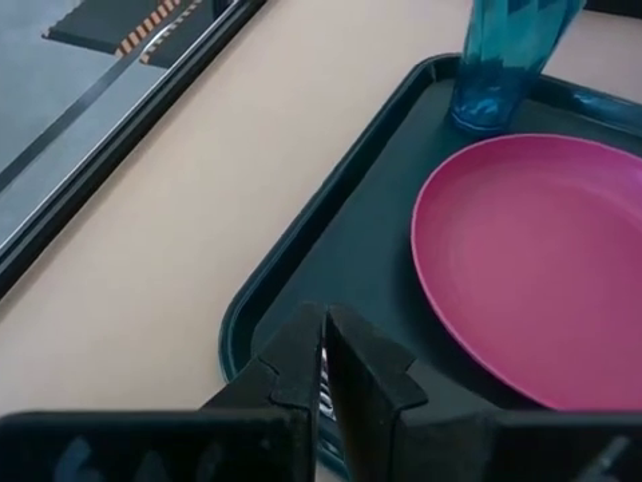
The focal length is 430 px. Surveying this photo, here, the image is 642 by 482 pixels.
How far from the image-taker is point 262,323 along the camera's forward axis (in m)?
0.33

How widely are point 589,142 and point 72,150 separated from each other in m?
1.99

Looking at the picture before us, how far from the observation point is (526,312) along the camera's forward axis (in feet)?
1.14

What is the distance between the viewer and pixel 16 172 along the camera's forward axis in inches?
69.83

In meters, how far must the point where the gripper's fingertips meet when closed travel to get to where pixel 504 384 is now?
0.25

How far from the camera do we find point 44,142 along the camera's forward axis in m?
1.87

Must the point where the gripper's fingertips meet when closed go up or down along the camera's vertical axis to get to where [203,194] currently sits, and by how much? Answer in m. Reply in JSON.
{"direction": "up", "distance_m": 0.065}

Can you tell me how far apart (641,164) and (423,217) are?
7.86 inches

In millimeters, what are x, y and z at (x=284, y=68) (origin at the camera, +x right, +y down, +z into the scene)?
(-44, -203, 513)

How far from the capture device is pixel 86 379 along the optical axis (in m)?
0.31

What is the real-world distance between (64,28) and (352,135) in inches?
104.30

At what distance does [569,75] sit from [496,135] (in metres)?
0.15

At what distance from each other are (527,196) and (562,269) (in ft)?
0.25

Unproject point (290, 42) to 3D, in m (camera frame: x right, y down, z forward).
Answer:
(-0.039, -0.248, 0.542)

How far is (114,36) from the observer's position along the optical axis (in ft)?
7.55

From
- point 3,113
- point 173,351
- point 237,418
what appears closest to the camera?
point 237,418

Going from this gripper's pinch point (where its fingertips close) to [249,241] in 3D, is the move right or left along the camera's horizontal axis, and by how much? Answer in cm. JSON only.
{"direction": "left", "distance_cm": 6.4}

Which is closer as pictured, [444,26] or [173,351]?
[173,351]

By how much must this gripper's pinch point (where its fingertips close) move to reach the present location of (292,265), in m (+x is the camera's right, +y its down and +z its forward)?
(-0.025, 0.000, 0.249)

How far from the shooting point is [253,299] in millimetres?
331

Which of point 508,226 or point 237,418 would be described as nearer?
point 237,418

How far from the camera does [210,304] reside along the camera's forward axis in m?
0.34

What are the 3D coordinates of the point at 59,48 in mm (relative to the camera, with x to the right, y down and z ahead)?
(-1428, -1050, 2246)

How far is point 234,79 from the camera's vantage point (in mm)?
501

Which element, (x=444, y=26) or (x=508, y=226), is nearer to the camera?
(x=508, y=226)

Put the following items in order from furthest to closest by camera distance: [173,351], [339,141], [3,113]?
[3,113] > [339,141] > [173,351]

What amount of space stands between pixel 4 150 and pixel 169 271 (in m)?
2.02
